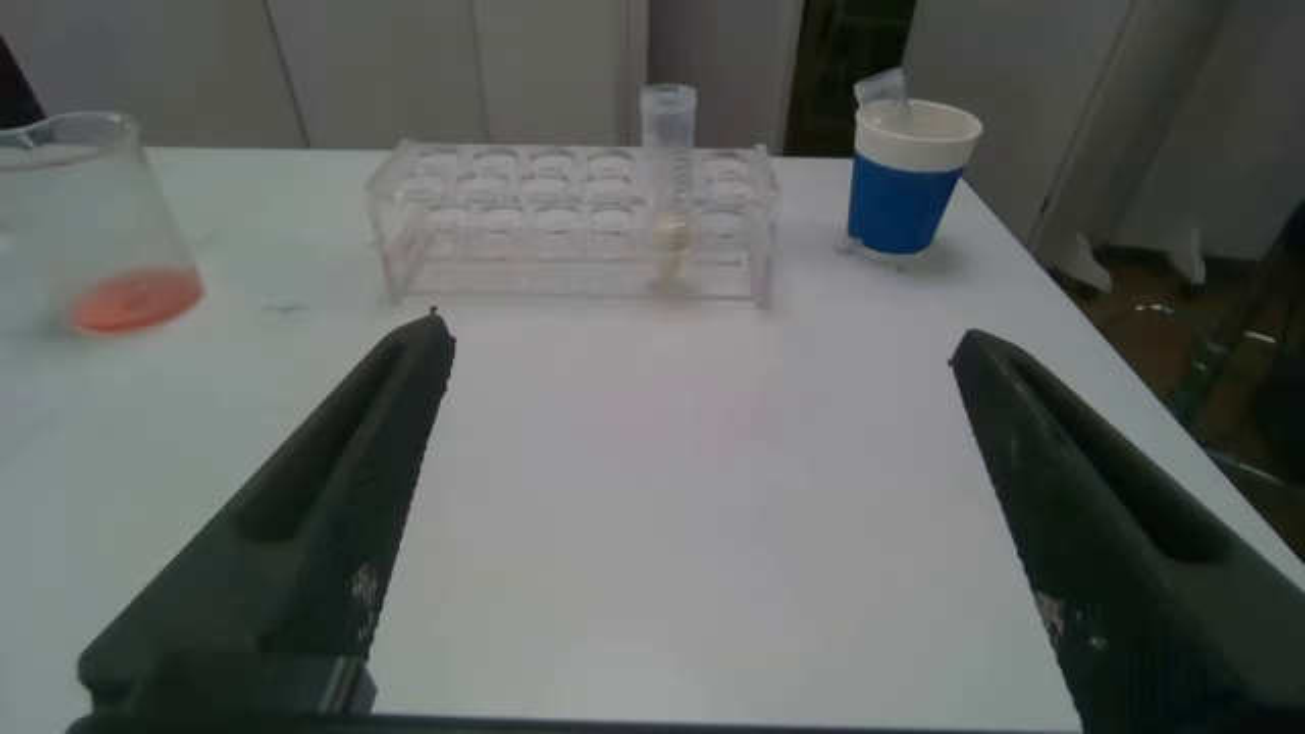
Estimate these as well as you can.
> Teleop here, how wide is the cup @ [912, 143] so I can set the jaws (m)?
0.063 m.
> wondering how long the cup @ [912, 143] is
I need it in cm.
10.3 cm.
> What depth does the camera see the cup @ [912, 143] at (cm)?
39.9 cm.
